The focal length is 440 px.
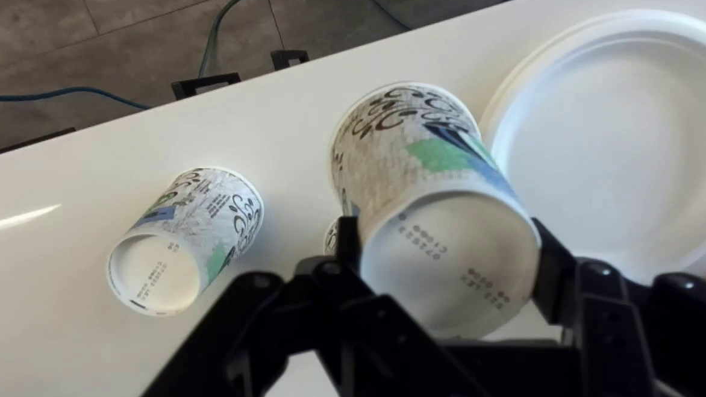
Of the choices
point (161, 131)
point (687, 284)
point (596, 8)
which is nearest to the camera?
point (687, 284)

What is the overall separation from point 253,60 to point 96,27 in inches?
16.70

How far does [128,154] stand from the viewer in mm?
372

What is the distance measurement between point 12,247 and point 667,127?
57.1 centimetres

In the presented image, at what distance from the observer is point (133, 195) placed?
383 millimetres

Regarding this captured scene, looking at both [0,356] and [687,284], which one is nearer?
[687,284]

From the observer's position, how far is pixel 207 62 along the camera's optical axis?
3.889 feet

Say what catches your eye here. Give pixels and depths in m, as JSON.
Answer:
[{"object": "floor", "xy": [147, 32], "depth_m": 1.168}, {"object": "kitchen counter", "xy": [45, 297], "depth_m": 0.420}, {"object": "held cup", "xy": [448, 279], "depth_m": 0.149}]

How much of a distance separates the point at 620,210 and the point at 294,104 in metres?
0.287

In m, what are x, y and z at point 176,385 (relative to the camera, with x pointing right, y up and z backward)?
(-0.033, -0.035, -0.082)

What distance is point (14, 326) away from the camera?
0.432m

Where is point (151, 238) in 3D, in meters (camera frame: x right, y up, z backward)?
(-0.127, -0.025, -0.278)

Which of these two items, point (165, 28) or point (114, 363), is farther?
point (165, 28)

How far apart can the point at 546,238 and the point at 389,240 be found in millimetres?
51

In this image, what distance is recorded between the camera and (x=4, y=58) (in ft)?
3.959

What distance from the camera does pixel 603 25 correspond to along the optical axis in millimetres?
313

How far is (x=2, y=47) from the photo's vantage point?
1.197 meters

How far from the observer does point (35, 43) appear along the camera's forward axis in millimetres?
1190
